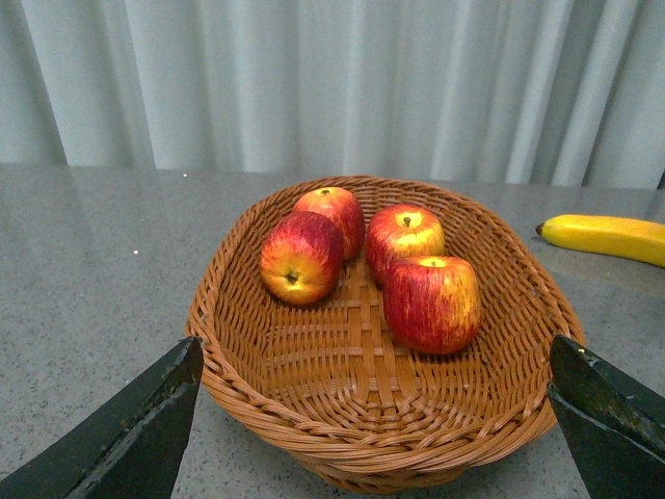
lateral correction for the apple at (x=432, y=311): right
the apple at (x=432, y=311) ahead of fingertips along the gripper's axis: 5.2 inches
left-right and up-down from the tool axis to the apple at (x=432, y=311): 2.2 inches to the right and 3.6 inches down
